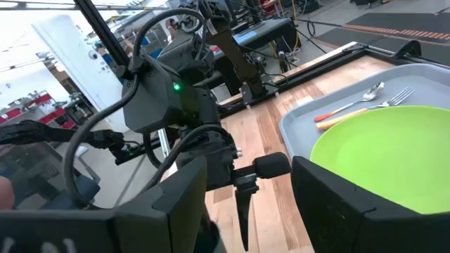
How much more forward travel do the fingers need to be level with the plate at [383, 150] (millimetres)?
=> 270
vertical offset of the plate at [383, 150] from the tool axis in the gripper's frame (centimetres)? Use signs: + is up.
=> -12.3
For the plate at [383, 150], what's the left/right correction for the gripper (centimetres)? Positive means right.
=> +26.7
